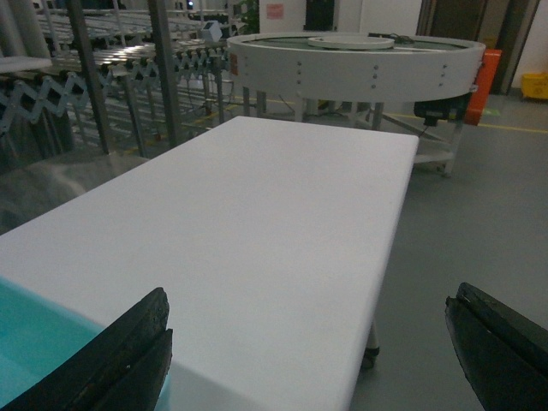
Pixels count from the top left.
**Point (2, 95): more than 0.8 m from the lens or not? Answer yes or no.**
Yes.

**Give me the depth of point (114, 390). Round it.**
0.07 m.

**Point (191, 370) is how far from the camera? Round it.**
0.29 m.

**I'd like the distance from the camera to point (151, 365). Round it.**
0.09 m.

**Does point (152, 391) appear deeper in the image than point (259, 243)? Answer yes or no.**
No.

